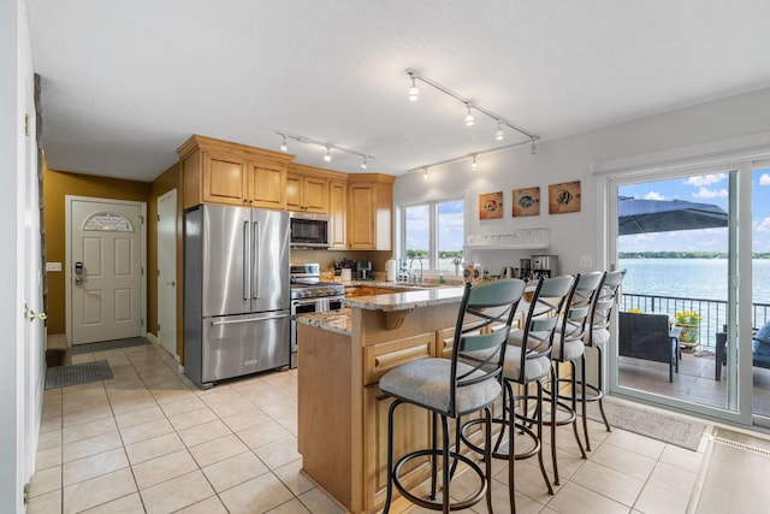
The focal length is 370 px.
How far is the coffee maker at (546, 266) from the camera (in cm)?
368.2
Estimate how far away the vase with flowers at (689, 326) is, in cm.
311.9
